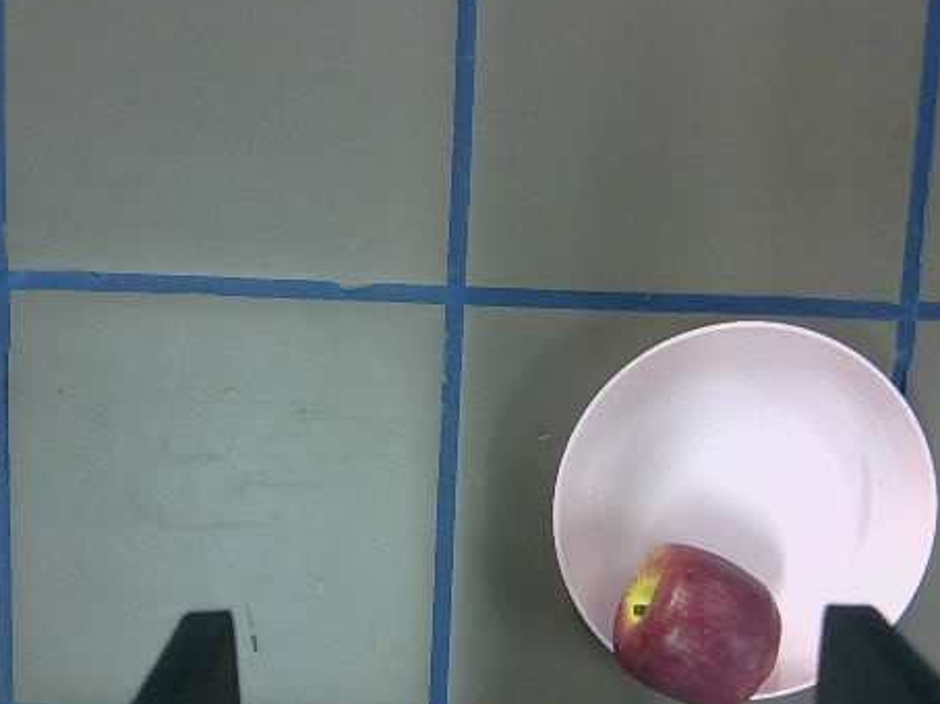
Input: Is a leftward sweep from the image centre the one that risks meeting the apple?
Output: No
Input: Looking through the wrist camera, on which side of the gripper would you not find the apple: left or right?
Output: Left
